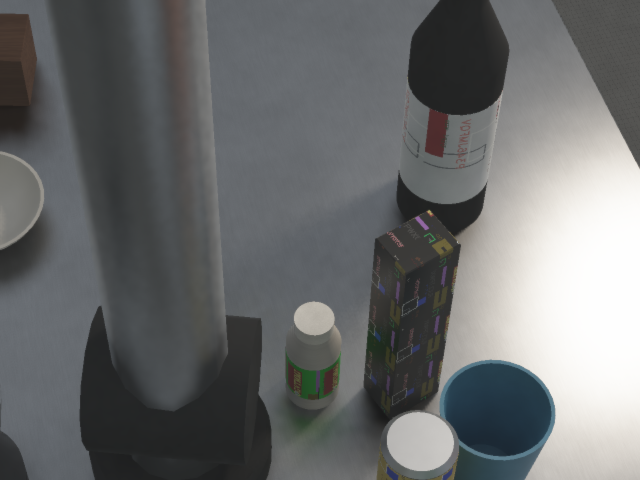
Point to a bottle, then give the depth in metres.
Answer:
(313, 357), 1.111 metres

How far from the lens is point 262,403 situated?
113.2 cm

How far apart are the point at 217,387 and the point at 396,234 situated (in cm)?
16.1

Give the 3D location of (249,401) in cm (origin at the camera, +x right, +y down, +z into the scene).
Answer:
(-4.9, 11.1, 102.9)

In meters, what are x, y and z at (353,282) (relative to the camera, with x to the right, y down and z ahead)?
(0.028, 0.035, 1.242)

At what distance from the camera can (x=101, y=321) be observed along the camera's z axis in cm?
102.9

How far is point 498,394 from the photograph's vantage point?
3.615 ft

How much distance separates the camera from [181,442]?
1020 millimetres

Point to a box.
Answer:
(409,312)

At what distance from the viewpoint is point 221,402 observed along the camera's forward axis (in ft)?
3.295

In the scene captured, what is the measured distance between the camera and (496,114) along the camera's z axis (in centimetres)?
118.3

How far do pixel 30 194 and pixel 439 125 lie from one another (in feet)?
1.180

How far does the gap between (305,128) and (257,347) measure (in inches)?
13.28

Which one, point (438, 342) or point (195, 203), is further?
point (438, 342)

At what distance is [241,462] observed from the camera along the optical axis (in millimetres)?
1038

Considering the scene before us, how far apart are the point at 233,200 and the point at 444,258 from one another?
31.6 cm

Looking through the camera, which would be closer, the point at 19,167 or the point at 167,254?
the point at 167,254

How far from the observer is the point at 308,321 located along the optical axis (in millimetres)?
1101
